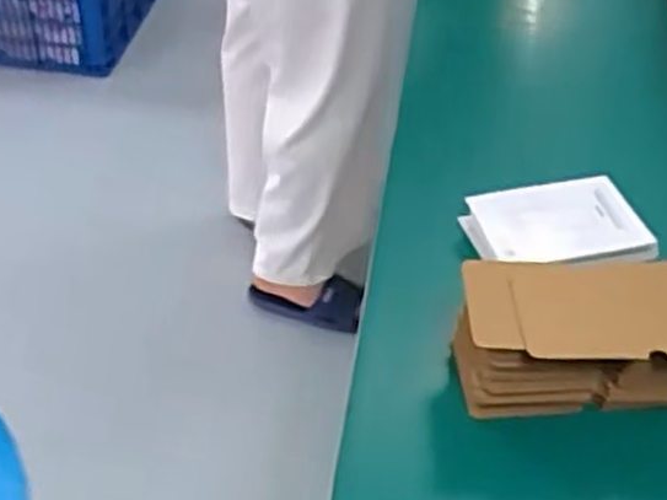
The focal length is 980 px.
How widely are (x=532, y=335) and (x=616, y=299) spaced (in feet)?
0.237

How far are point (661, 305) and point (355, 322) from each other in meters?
1.139

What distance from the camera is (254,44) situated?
165.9 cm

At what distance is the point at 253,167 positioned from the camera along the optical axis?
1732 mm

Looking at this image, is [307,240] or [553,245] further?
[307,240]

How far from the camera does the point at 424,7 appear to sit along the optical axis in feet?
4.633

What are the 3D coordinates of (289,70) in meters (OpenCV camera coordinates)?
(-0.071, -0.288, 1.582)

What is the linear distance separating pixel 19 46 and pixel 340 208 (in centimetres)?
113.4

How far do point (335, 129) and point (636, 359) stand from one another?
1.006 m

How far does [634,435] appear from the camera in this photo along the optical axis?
0.681 m

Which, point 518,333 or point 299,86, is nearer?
point 518,333

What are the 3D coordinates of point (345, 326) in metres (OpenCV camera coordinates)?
(0.023, 0.139, 1.797)

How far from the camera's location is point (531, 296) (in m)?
0.668

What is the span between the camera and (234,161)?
1788 millimetres

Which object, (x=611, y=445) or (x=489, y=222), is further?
(x=489, y=222)

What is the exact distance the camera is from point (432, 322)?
2.531 feet

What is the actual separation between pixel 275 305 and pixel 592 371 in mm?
1191

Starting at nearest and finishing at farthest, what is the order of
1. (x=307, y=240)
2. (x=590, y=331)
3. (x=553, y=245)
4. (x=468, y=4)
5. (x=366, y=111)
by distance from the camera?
1. (x=590, y=331)
2. (x=553, y=245)
3. (x=468, y=4)
4. (x=366, y=111)
5. (x=307, y=240)

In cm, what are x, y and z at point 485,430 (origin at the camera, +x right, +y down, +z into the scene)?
(10.7, 12.7, 68.6)

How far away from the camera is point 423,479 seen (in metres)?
0.657

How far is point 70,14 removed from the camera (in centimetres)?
231.3

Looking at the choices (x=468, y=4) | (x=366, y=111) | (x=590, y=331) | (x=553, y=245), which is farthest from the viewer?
(x=366, y=111)

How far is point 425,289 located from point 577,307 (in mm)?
171
